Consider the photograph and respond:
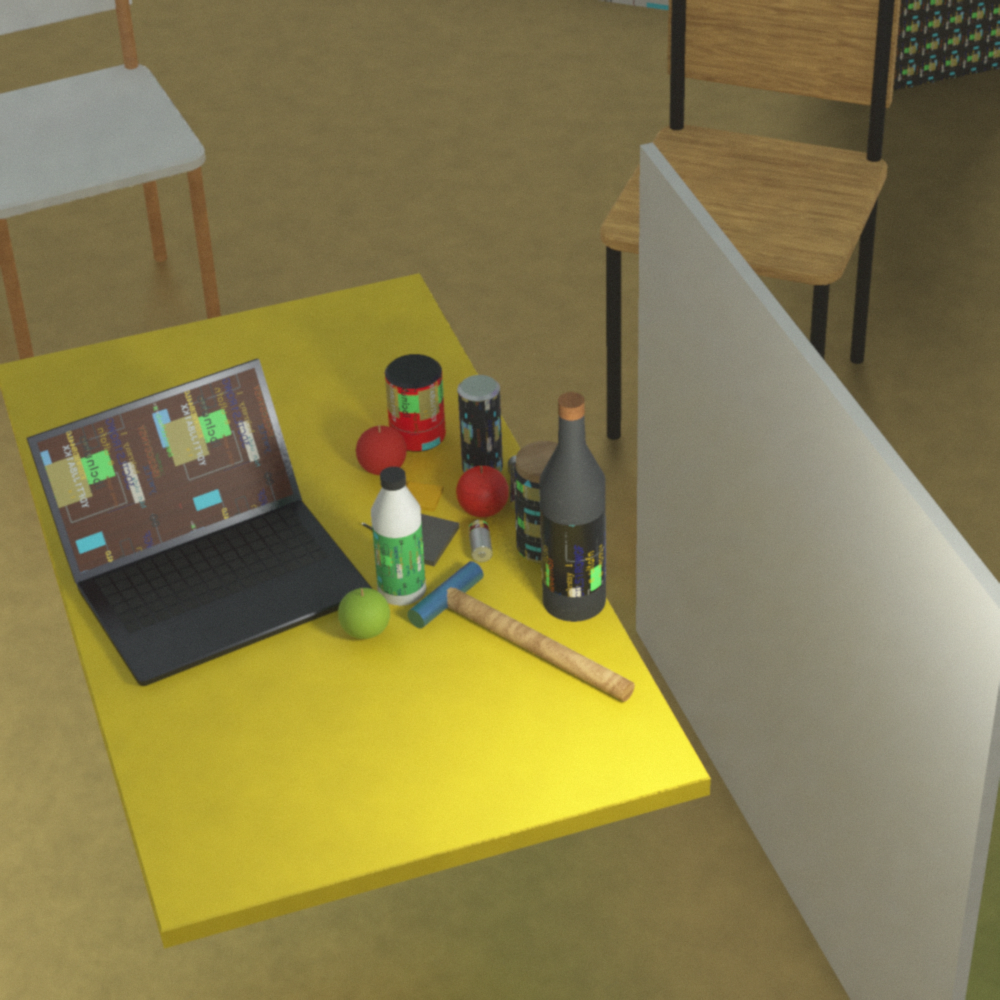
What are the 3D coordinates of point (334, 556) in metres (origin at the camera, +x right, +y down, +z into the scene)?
(-0.203, 0.069, 2.775)

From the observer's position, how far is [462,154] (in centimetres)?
512.6

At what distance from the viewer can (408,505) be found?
103.99 inches

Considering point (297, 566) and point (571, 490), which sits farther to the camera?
point (297, 566)

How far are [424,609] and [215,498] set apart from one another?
0.327m

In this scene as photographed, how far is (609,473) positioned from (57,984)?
1449mm

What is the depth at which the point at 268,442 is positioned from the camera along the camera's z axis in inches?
111.68

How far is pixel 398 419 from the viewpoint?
9.574 feet

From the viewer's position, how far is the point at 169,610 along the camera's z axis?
2.708 metres

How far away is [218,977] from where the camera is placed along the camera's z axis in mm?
3337

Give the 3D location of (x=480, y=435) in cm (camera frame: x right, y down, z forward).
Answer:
(-2.5, -8.1, 284.8)

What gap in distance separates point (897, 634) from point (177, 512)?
0.901m

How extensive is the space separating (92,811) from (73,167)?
1.301m

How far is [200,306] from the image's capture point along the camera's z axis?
15.385 ft

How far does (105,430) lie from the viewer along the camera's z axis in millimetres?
2749

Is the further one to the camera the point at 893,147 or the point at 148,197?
the point at 893,147

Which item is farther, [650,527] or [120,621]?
[650,527]
